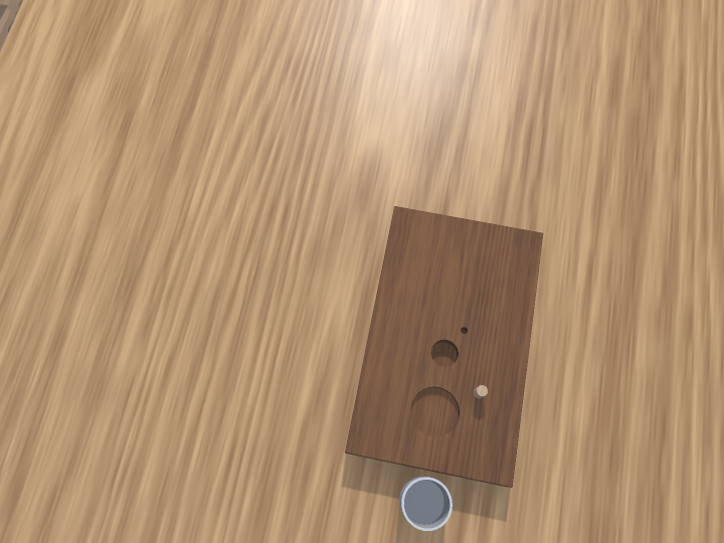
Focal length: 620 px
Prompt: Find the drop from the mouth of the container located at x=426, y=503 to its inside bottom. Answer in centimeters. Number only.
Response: 2.8

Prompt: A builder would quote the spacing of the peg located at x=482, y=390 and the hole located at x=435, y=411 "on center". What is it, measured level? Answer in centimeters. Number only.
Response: 3.1

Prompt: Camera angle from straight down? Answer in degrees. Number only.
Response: 17

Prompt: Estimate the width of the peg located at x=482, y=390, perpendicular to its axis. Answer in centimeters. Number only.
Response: 0.7

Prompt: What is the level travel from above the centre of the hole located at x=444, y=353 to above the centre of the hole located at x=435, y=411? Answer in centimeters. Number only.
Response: 3.8

